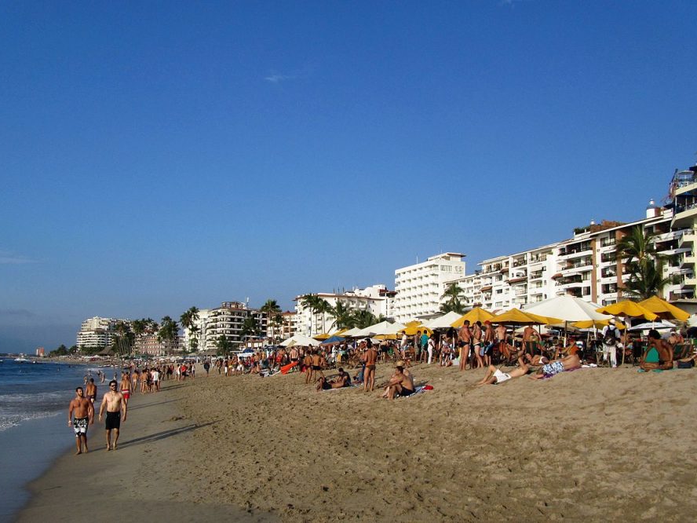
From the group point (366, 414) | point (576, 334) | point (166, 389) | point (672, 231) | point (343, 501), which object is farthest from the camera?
point (672, 231)

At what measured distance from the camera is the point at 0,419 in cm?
1987

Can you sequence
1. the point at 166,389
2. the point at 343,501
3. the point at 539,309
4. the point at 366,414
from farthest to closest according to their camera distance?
the point at 166,389
the point at 539,309
the point at 366,414
the point at 343,501

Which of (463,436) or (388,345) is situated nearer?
(463,436)

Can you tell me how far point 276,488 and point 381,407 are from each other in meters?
6.04

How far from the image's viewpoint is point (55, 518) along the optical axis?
748 cm

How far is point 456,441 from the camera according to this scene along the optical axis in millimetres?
9229

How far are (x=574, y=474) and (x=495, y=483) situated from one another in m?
0.92

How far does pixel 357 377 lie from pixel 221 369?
113ft

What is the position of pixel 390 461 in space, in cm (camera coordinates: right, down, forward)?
(62, 295, 864)

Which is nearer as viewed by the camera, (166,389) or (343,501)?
(343,501)

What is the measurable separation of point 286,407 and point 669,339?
10.8m

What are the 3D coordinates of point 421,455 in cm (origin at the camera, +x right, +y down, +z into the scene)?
(109, 289, 874)

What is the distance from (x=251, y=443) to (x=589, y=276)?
5747cm

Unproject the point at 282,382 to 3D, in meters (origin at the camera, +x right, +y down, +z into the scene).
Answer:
(-2.95, 5.34, 25.79)

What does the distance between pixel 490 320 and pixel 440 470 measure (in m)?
9.86

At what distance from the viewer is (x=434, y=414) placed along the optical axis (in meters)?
11.7

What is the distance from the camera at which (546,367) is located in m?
12.7

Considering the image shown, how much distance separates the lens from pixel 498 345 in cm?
1679

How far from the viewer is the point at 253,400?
1993 cm

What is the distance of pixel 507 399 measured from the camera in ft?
37.4

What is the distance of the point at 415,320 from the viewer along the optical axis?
31625 mm

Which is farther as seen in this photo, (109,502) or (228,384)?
(228,384)
